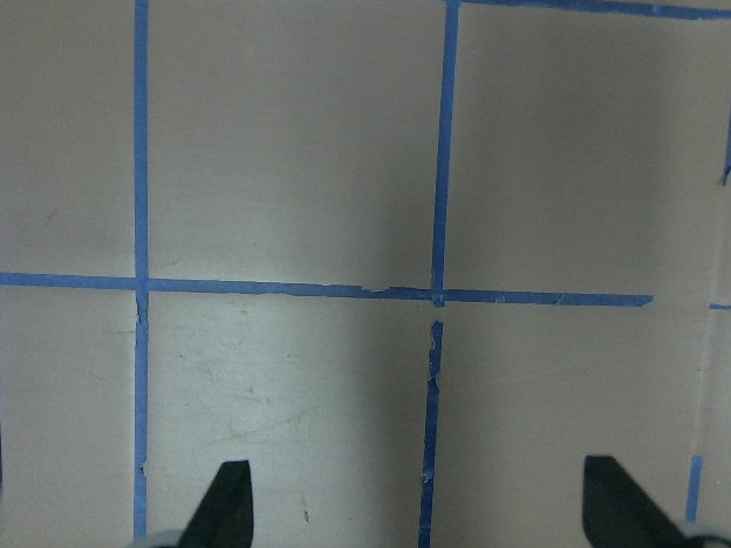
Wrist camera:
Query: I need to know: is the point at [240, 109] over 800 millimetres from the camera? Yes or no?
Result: no
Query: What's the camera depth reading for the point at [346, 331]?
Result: Its depth is about 454 millimetres.
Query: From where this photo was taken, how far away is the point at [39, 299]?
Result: The point at [39, 299] sits about 438 millimetres away.
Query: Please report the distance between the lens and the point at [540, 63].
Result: Somewhere near 441 millimetres.
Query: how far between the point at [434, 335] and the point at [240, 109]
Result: It's about 242 millimetres.
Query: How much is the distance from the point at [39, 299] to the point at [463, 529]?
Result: roughly 406 millimetres
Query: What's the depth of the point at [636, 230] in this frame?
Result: Looks like 459 millimetres.
